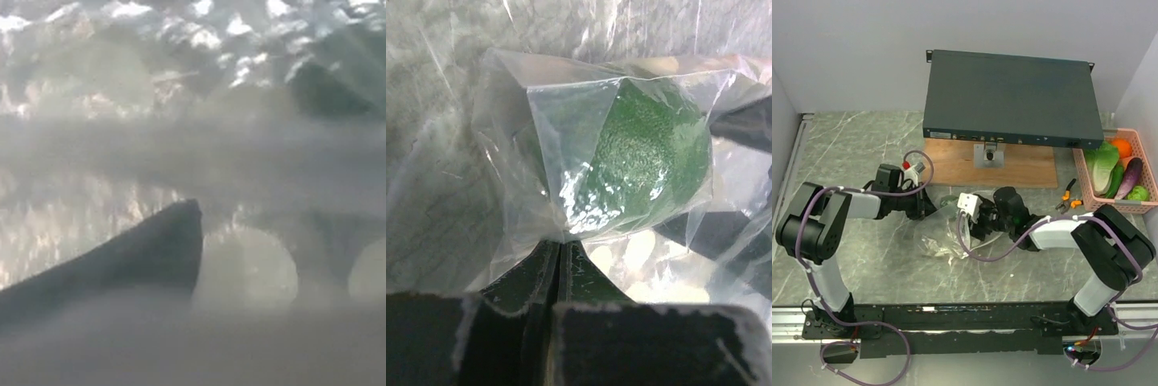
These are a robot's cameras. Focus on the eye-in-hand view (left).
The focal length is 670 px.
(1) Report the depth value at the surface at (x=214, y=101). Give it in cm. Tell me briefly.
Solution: Relative to the camera, the surface at (x=214, y=101) sits at a depth of 17.7 cm.
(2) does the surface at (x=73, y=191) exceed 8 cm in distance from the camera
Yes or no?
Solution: yes
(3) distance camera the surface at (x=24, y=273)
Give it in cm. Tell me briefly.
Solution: The range from the camera to the surface at (x=24, y=273) is 17.1 cm.
